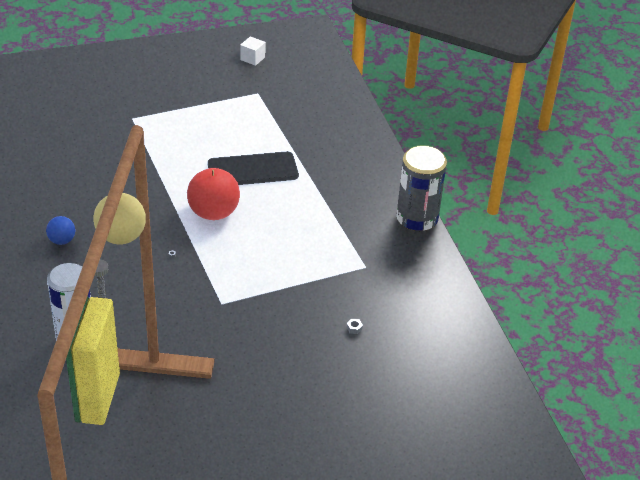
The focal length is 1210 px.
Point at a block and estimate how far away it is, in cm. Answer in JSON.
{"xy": [252, 51], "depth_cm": 217.3}
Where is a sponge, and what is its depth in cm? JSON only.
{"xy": [93, 362], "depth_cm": 114.9}
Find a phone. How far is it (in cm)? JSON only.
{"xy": [258, 167], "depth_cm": 195.8}
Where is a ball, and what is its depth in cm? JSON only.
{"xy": [124, 220], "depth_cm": 130.1}
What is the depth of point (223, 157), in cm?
197.3
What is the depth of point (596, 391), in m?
2.49
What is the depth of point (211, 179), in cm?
182.7
